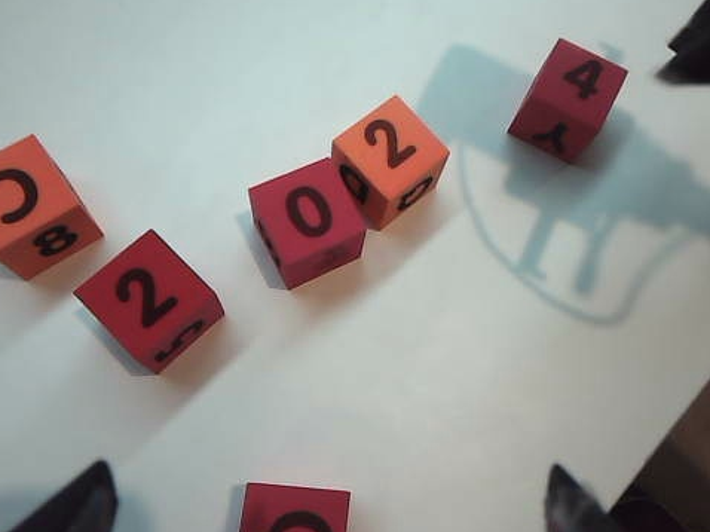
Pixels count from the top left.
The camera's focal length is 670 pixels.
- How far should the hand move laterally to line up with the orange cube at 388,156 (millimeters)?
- Right: 4 mm
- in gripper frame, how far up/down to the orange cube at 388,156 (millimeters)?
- Down: 80 mm
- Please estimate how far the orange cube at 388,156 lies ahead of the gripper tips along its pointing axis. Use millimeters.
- About 299 mm
